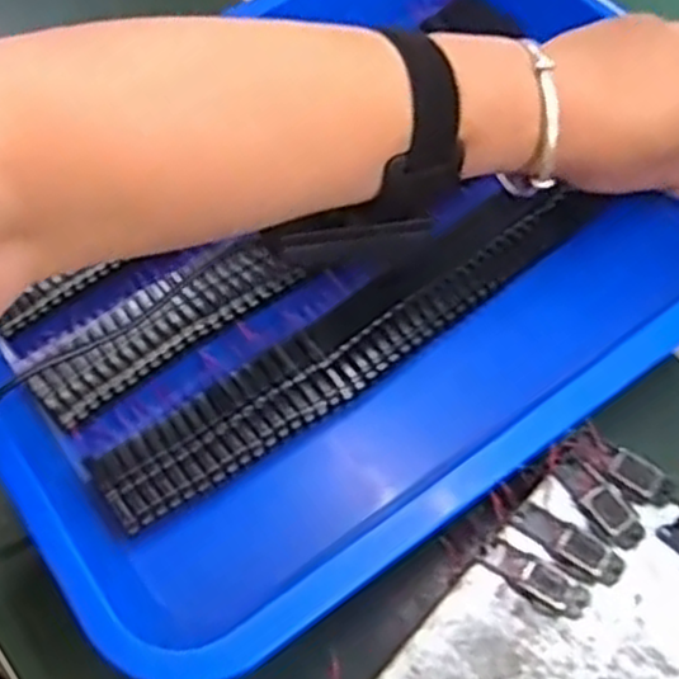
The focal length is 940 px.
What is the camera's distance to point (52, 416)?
393mm

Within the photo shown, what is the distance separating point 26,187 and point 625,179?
243 millimetres

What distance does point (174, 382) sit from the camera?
41.0cm

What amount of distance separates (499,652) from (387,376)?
12.6 cm

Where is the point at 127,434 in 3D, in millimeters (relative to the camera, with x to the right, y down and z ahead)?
(-91, 40, 401)

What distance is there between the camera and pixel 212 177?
1.002ft

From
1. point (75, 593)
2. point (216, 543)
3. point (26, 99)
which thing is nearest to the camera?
point (26, 99)

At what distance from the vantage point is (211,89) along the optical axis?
0.289 m

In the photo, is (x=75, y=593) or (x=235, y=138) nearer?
(x=235, y=138)

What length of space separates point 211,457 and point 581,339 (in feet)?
0.557

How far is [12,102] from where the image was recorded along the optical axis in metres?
0.265

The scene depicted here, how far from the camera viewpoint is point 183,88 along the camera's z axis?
0.285 meters

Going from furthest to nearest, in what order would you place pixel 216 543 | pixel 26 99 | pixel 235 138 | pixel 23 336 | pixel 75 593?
pixel 23 336
pixel 216 543
pixel 75 593
pixel 235 138
pixel 26 99

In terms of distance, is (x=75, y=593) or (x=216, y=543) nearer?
(x=75, y=593)

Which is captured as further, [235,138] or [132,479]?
[132,479]

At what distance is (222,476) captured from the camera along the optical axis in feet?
1.255

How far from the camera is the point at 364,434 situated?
41.0 centimetres

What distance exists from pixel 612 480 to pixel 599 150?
0.125 meters

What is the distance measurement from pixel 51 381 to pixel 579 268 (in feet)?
0.795

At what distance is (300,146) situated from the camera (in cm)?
31.2

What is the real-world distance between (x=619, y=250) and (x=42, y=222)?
27.3cm

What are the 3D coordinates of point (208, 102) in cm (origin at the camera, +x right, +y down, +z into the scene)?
(-4.1, -7.5, 28.9)

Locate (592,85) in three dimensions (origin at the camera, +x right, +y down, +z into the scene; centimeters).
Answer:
(9.7, -9.9, 36.6)
